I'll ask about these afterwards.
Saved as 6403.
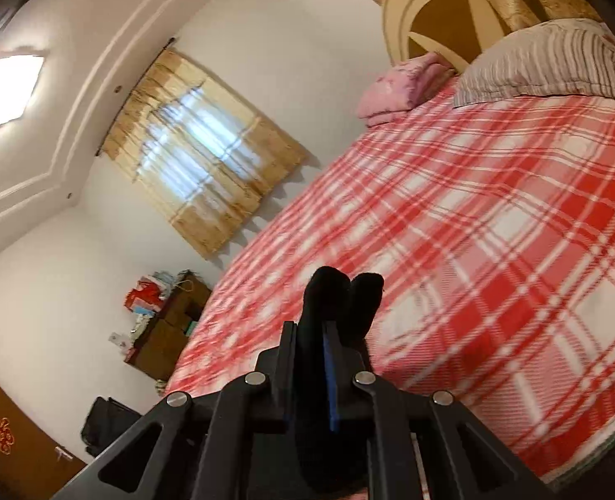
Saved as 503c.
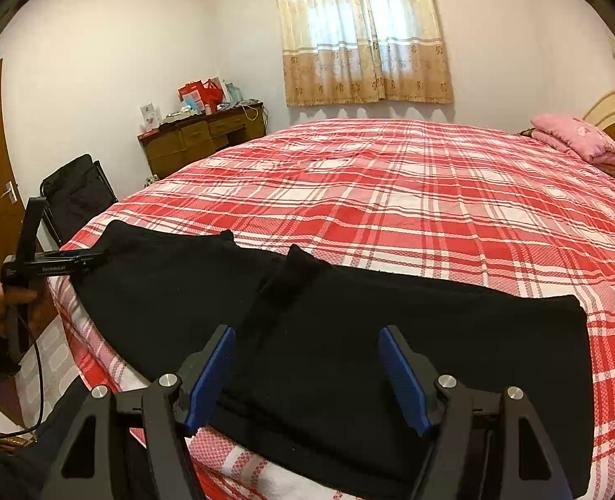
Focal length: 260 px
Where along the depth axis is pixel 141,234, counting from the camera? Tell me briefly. The depth of pixel 141,234 is 0.29 meters.
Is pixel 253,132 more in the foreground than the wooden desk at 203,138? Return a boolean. False
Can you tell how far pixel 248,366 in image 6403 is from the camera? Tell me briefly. Pixel 248,366 in image 6403 is at a depth of 0.49 meters.
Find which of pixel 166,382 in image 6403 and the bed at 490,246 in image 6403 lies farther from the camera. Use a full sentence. As for pixel 166,382 in image 6403 and the bed at 490,246 in image 6403, the farther away is pixel 166,382 in image 6403.
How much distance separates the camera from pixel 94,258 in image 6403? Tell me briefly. Pixel 94,258 in image 6403 sits 2.12 meters from the camera.
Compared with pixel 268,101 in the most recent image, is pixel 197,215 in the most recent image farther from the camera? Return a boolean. False
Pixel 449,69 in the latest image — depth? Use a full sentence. The picture puts pixel 449,69 in the latest image at a depth of 1.39 meters.
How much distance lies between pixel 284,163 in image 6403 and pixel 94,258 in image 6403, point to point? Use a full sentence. The segment joining pixel 284,163 in image 6403 and pixel 94,258 in image 6403 has a length of 2.32 meters.
